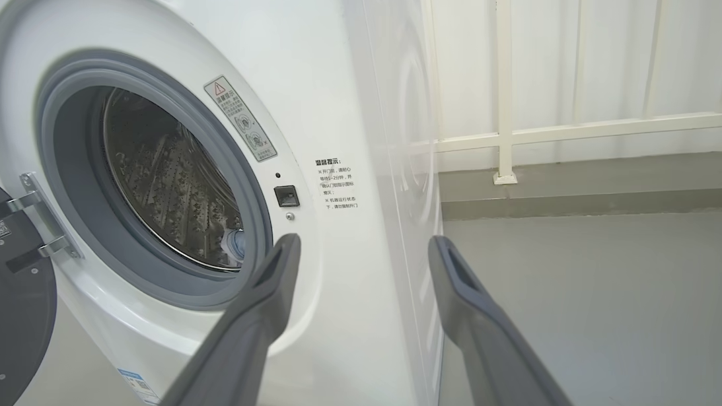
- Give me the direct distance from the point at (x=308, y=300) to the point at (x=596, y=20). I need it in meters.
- They're about 1.021m apart.
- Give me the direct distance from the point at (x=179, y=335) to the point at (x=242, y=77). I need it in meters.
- They're about 0.421m apart.
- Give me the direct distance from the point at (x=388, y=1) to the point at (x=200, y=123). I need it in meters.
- They're about 0.211m apart.
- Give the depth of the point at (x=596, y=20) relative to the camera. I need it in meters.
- The point at (x=596, y=20) sits about 0.837m away.
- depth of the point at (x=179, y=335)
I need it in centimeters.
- 48.9cm.
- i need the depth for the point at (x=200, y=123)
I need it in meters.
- Looks like 0.299m.
